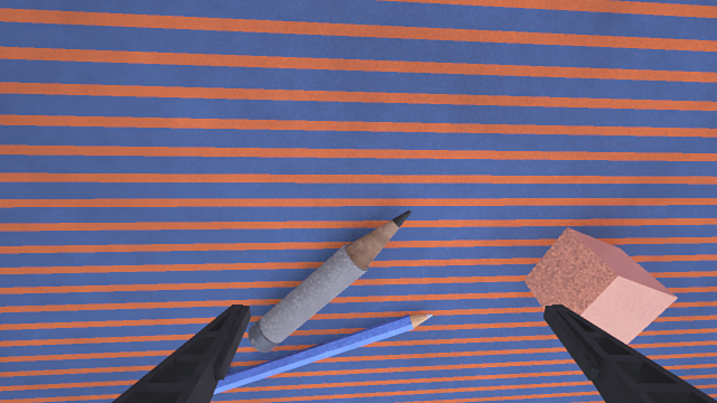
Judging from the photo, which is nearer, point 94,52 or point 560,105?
point 94,52

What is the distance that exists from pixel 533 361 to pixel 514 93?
0.567 ft

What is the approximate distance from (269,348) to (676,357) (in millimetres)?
261

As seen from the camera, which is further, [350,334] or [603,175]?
[350,334]

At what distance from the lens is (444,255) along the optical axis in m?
0.185

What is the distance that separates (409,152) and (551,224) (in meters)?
0.083

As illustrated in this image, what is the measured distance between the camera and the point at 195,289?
0.182 metres

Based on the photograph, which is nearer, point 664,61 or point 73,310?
point 664,61

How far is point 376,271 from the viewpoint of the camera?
7.33 inches

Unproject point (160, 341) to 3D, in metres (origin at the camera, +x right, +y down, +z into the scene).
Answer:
(-0.104, 0.074, 0.197)

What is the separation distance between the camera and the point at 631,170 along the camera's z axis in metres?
0.170

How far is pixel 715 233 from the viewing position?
194 mm

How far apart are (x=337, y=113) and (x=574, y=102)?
0.096 meters

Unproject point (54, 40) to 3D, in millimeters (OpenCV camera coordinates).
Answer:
(-102, -54, 125)

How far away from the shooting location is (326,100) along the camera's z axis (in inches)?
5.61

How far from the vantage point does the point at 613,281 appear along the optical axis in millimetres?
153

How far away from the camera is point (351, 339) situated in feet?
0.658
